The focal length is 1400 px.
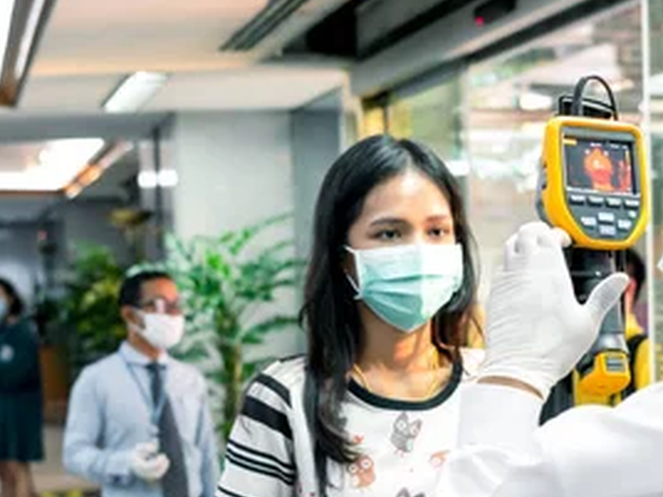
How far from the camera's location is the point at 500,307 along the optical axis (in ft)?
4.48

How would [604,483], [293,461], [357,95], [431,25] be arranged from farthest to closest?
[357,95], [431,25], [293,461], [604,483]

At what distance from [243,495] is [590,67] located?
3960mm

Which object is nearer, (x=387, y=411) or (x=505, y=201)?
(x=387, y=411)

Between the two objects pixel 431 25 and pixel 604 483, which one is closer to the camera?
pixel 604 483

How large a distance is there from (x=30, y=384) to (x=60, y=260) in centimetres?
1099

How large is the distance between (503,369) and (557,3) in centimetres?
377

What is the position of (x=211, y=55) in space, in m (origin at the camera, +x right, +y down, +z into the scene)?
(-0.62, -1.00, 7.41)

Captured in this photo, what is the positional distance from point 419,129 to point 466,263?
5143 mm

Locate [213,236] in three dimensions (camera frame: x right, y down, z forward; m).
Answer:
(-0.80, -0.09, 9.85)

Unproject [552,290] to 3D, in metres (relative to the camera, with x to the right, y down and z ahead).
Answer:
(0.22, 0.04, 1.36)

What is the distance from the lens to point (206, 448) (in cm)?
460

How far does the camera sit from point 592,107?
159 cm

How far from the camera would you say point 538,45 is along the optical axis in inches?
226

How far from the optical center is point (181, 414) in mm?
4551

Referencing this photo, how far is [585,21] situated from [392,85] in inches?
89.8

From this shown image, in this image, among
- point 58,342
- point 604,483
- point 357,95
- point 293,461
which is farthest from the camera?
point 58,342

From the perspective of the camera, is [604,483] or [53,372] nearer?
[604,483]

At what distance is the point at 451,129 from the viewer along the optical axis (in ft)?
22.2

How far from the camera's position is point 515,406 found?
4.19 feet

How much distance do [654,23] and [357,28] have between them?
127 inches

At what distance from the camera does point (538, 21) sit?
17.8ft

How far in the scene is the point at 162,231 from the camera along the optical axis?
427 inches
